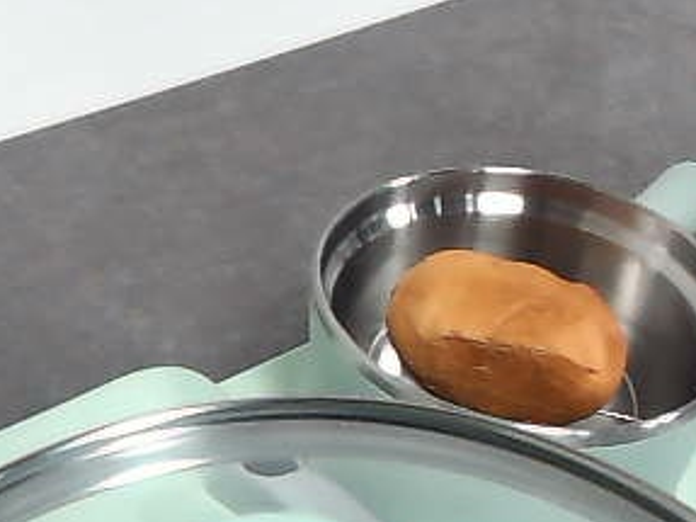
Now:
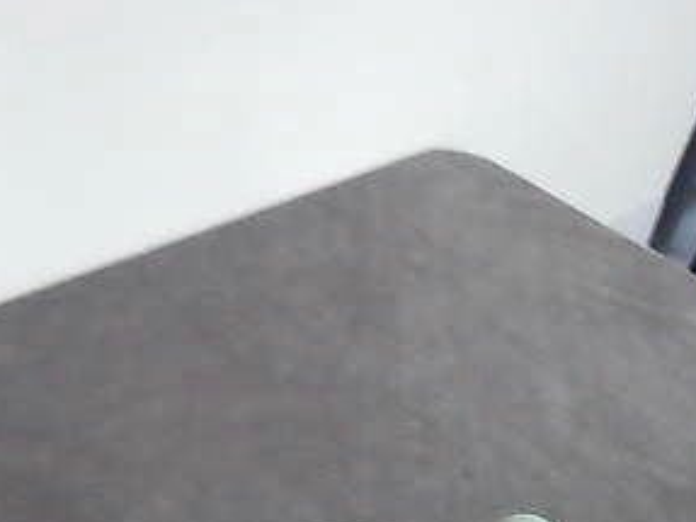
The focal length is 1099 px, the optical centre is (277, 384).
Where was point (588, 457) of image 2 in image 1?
out of view
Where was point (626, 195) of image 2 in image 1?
out of view
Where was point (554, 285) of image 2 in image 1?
out of view
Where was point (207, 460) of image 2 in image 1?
hidden
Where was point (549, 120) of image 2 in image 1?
out of view
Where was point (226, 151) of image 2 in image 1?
out of view
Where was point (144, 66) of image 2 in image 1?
out of view
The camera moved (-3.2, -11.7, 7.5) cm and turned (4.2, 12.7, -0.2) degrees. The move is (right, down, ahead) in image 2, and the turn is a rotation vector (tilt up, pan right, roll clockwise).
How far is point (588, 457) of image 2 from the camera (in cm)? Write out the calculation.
In image 1: out of view, so can't triangulate
Depth ≈ 70.7 cm
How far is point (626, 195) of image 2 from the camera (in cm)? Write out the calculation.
In image 1: out of view, so can't triangulate
Depth ≈ 143.8 cm
